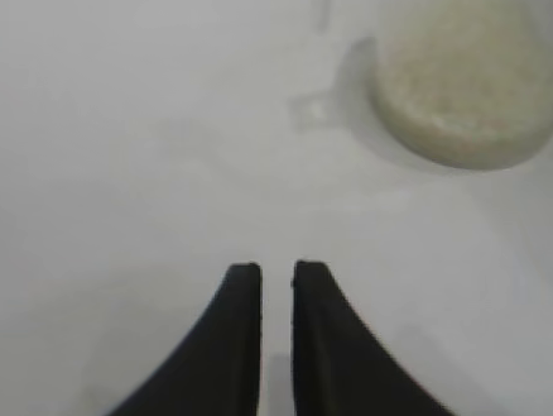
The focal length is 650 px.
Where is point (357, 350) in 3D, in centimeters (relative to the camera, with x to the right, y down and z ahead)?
(1.1, 1.9, 8.9)

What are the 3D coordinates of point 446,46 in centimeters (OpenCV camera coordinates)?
(4.5, -4.3, 16.9)

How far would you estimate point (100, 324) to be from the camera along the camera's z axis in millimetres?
180

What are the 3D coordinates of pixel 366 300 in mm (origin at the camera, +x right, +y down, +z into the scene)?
(25, 25, 182)

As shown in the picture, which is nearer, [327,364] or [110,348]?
[327,364]

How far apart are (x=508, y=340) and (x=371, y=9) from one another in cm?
13.7

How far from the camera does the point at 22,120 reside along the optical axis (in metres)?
0.221

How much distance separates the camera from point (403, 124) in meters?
0.205

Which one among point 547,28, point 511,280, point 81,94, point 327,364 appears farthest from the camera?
point 81,94

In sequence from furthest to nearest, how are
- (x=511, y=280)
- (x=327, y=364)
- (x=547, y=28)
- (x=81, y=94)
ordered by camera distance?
(x=81, y=94) → (x=511, y=280) → (x=547, y=28) → (x=327, y=364)

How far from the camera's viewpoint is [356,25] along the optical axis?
9.58 inches

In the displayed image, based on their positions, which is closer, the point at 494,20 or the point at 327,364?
the point at 327,364

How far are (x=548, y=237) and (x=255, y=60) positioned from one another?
11.6 cm

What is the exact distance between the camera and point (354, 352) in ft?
0.291

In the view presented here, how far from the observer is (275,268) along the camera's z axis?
0.188 m

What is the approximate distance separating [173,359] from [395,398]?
1.15 inches

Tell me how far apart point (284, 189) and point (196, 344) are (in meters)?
0.116

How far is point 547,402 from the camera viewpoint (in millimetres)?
166

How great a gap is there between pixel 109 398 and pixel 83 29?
0.143 metres

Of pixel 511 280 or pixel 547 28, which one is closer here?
pixel 547 28

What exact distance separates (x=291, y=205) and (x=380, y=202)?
0.090 ft

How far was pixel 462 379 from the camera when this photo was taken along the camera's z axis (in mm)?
169

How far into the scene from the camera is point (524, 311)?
179 mm
